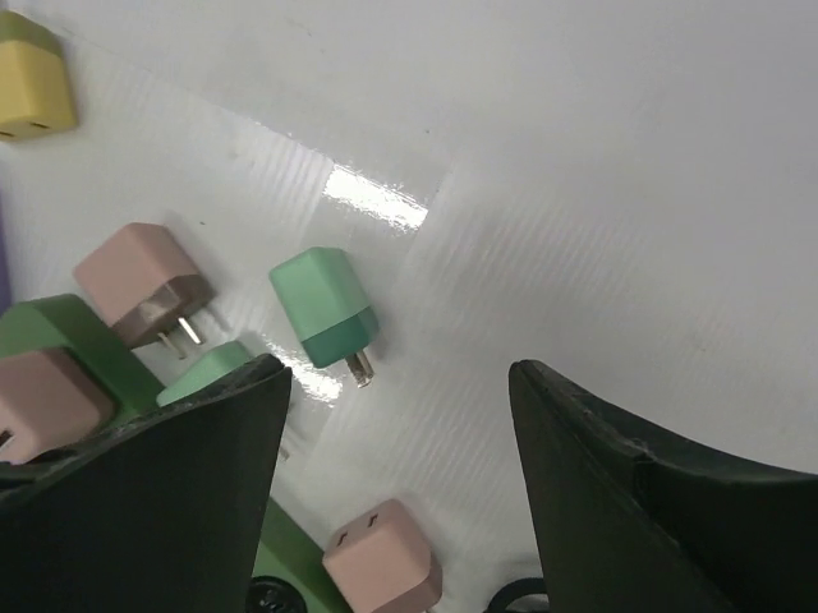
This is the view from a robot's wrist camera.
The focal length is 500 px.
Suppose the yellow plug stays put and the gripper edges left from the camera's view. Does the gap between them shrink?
Yes.
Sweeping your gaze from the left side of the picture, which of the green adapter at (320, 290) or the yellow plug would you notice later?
The green adapter.
